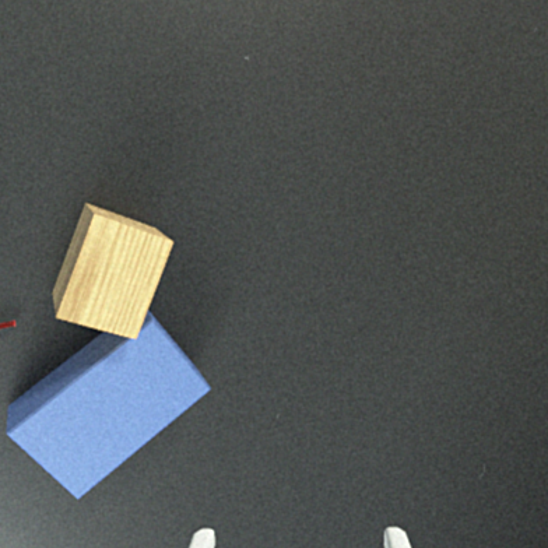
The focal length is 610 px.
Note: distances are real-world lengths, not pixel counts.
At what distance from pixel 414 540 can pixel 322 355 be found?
210mm

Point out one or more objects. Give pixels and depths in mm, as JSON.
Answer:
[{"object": "block", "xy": [109, 273], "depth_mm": 334}]

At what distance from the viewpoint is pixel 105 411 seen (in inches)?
14.36

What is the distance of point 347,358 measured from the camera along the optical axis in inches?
18.43

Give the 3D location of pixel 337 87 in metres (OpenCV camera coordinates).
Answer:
(0.044, -0.129, 0.419)

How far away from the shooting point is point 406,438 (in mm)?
506

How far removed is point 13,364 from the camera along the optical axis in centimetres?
38.0

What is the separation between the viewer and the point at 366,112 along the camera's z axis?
431 mm

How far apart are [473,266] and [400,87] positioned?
15.8 centimetres

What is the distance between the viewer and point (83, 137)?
368 millimetres

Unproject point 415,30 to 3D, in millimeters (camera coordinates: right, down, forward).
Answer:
(101, -174, 432)

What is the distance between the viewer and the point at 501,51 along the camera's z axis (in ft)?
1.51

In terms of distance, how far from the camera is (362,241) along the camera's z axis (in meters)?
0.45
